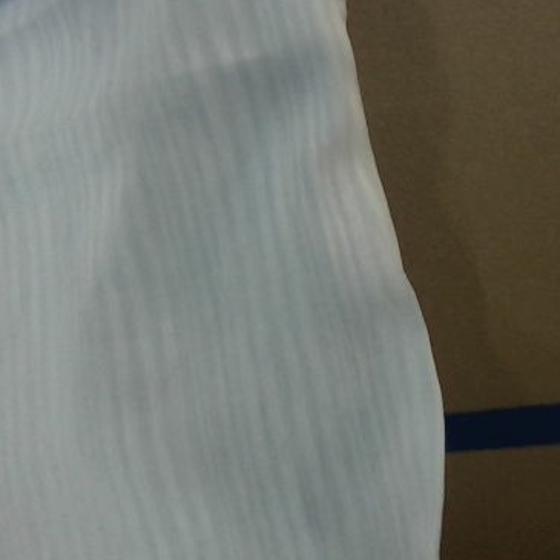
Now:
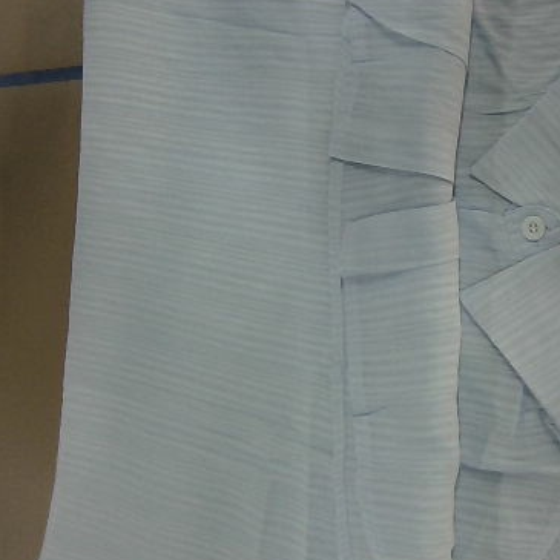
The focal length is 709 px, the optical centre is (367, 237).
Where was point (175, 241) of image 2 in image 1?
out of view
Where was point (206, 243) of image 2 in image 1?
out of view
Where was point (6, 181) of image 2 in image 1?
out of view
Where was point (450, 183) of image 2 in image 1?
out of view
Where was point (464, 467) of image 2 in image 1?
out of view
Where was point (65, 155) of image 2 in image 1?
out of view
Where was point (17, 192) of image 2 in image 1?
out of view
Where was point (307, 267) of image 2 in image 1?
out of view
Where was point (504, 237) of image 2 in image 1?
out of view
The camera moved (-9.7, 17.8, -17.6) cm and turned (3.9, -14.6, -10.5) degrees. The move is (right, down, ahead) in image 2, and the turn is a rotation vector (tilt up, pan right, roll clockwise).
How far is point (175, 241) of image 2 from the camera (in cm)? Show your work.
Match in image 1: out of view, so can't triangulate
Depth by eye ≈ 44.6 cm
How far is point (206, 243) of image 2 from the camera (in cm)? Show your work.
Match in image 1: out of view, so can't triangulate
Depth by eye ≈ 43.6 cm
